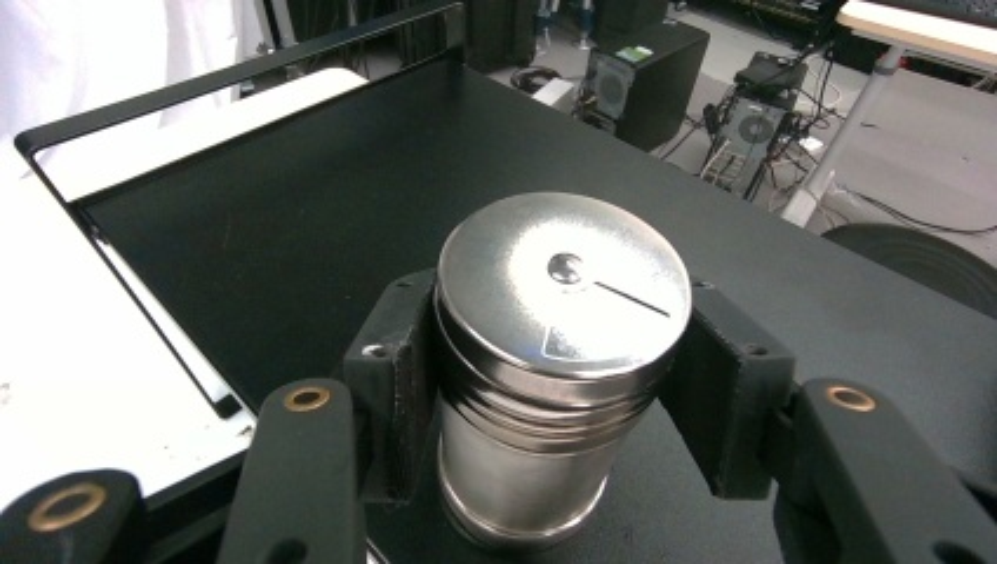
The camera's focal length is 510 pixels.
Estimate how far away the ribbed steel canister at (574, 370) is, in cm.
6.7
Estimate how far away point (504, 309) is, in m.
0.064
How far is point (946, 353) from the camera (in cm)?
17.4
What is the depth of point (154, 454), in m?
0.285
